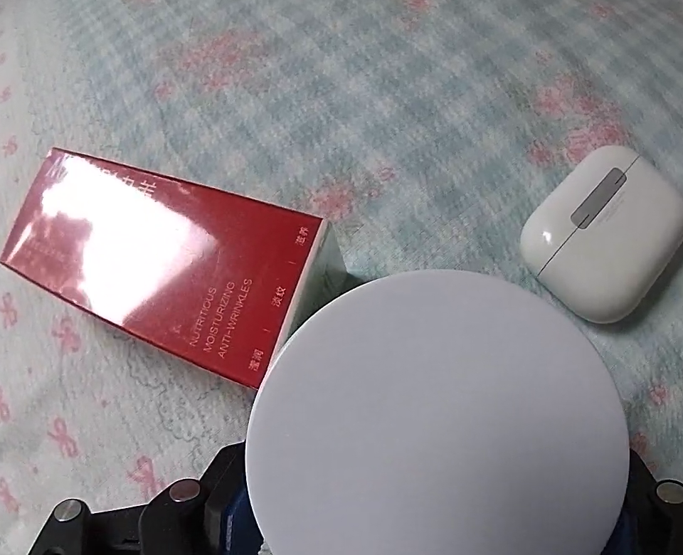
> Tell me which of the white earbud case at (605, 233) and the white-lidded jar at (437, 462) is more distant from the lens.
the white earbud case
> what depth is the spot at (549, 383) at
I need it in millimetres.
68 mm
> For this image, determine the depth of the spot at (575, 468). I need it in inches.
2.4 in
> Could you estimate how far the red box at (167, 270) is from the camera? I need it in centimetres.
10.0 cm
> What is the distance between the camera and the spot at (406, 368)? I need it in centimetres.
7.2 cm
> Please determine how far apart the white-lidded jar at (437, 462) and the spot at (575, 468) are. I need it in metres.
0.024 m
